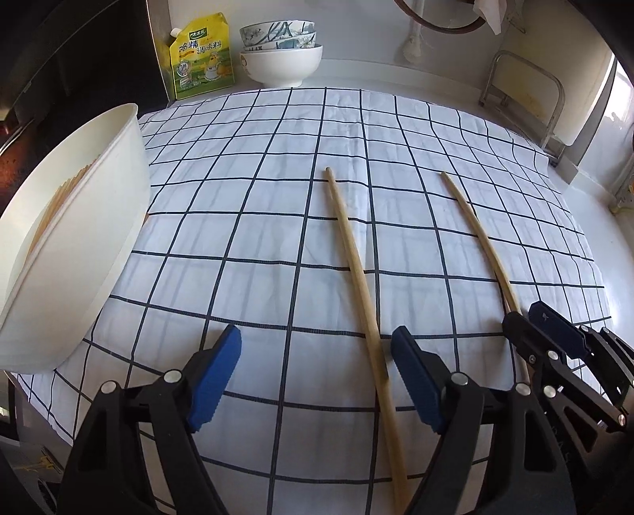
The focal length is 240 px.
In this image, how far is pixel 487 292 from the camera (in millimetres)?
134

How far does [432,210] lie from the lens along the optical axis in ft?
0.556

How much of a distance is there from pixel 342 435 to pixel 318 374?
0.111 ft

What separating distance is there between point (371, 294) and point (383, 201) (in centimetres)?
7.9

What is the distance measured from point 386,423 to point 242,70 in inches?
21.66

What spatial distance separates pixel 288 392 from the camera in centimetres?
10.5

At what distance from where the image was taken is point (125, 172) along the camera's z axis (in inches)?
4.48

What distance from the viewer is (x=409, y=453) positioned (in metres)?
0.086

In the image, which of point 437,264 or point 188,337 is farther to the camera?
point 437,264

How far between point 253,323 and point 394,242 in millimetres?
101

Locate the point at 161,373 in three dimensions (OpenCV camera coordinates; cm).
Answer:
(-8.7, 6.0, 10.5)

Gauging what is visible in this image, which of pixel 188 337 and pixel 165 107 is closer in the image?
pixel 188 337

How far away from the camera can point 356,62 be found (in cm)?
34.5

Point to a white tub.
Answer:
(79, 238)

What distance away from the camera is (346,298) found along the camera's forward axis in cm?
13.2

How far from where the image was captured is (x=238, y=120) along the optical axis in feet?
0.820

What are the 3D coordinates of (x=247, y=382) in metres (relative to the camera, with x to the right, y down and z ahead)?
(-0.034, 0.058, 0.107)

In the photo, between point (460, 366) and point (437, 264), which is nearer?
point (460, 366)
